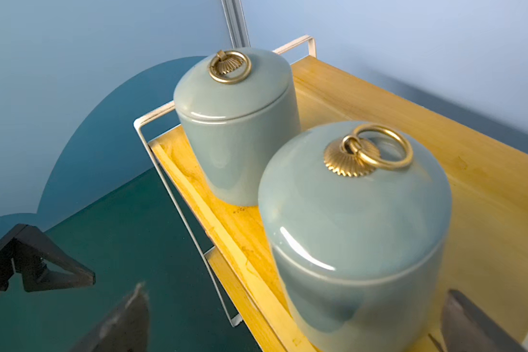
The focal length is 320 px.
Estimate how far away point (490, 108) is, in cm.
40.8
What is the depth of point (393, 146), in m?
0.125
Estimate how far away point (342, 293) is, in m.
0.112
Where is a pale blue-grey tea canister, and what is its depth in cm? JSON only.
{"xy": [354, 186], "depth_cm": 11.6}
